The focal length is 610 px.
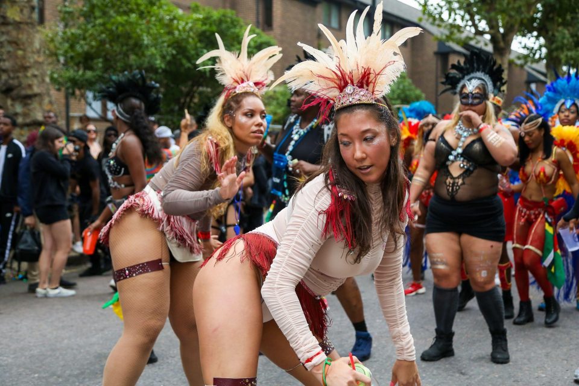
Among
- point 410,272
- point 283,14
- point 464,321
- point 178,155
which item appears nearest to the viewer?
point 178,155

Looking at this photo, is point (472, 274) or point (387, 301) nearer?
point (387, 301)

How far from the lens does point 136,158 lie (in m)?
4.24

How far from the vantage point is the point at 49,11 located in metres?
22.1

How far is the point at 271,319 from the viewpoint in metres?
2.45

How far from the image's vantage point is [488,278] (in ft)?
14.3

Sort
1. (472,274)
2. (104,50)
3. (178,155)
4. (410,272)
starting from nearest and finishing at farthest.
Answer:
(178,155) → (472,274) → (410,272) → (104,50)

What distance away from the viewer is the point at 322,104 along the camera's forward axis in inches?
93.6

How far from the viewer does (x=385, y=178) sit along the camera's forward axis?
2314 millimetres

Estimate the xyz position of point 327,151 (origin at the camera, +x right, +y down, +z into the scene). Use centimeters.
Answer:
(15, -16, 234)

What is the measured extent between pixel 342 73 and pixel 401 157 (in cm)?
46

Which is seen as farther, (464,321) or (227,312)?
(464,321)

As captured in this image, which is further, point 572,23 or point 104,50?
point 572,23

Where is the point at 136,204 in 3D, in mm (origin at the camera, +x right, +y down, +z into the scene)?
(-795, 58, 3154)

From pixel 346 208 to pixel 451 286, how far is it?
2.57 meters

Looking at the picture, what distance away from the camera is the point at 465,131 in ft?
14.8

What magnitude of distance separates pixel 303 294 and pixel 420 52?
1655 inches

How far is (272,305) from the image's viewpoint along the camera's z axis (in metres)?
2.10

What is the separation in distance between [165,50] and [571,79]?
11994 mm

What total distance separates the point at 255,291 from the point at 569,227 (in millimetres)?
3543

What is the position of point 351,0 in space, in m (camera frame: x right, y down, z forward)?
(3.49, -10.87, 34.22)

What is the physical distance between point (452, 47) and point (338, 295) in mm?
38267

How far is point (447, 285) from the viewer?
4441 millimetres
